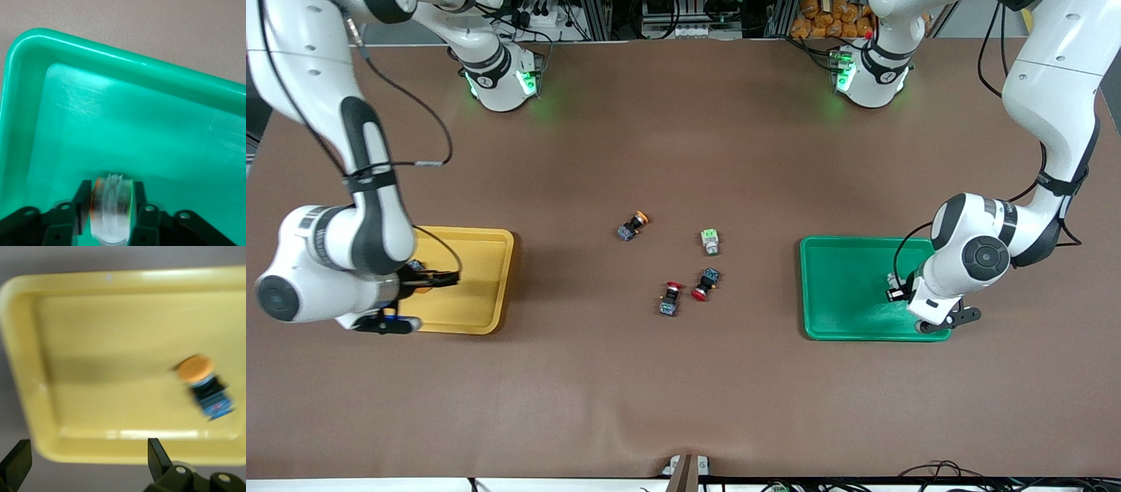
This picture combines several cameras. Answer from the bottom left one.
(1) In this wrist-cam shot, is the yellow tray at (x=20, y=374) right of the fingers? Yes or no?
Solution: no
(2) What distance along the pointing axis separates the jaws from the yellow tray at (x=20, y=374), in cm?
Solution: 7.8 cm
